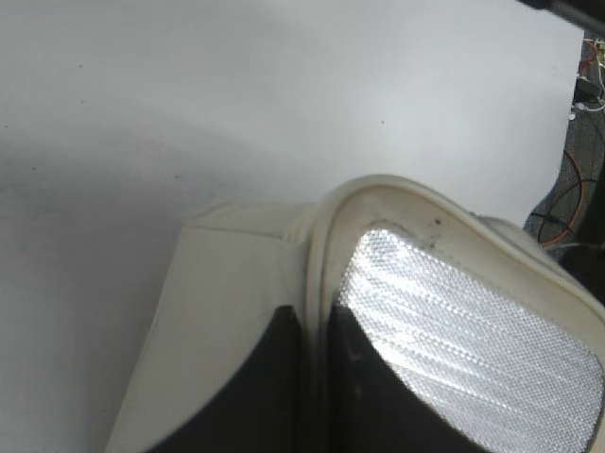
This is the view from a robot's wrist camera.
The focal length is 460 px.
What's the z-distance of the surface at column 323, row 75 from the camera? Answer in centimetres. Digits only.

30.5

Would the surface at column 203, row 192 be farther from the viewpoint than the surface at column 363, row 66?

No.

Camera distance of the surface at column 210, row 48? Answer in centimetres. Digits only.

27.6

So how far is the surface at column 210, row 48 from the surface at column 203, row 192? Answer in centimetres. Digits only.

8.5

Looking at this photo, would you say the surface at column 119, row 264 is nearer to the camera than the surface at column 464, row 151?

Yes.

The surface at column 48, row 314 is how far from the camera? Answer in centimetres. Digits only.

24.2

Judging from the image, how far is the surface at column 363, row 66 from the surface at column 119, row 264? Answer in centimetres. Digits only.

20.0

